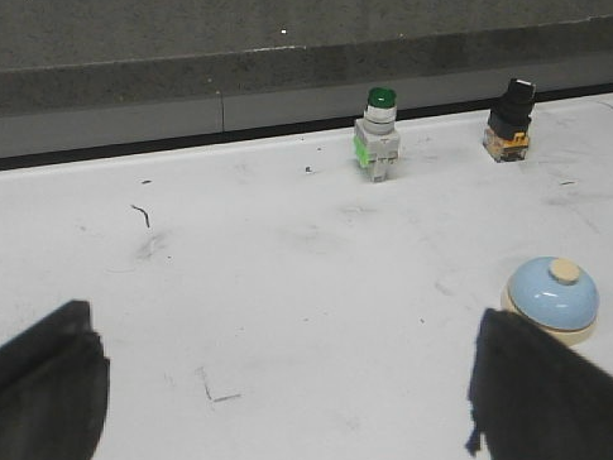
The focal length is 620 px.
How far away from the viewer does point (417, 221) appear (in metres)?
0.523

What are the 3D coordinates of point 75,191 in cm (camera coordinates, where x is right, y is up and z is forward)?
(-19.9, 3.3, 53.2)

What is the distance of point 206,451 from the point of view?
14.35 inches

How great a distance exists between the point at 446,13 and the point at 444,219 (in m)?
0.223

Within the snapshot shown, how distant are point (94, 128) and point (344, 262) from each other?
26.0cm

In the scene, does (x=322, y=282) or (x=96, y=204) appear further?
(x=96, y=204)

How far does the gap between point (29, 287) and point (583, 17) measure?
22.12 inches

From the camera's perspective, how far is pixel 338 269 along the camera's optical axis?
18.77 inches

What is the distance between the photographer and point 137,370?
15.85 inches

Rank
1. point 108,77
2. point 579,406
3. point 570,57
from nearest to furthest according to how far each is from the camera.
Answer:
point 579,406
point 108,77
point 570,57

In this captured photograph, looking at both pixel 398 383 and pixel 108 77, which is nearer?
pixel 398 383

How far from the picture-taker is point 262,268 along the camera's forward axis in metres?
0.474

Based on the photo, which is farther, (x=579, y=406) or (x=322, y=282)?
(x=322, y=282)

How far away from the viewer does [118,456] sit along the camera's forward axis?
359 mm

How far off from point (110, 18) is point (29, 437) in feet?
1.832

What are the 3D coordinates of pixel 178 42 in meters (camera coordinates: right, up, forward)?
(-0.113, 0.166, 0.543)

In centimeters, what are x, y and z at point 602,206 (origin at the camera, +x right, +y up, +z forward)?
(25.8, 2.1, 54.8)

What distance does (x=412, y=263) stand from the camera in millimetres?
486

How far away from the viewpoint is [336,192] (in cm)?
54.6

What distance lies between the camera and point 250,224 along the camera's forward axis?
511 millimetres

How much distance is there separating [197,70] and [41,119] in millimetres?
142

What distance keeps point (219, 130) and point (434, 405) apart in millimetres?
331

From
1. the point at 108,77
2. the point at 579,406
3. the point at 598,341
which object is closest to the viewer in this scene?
the point at 579,406
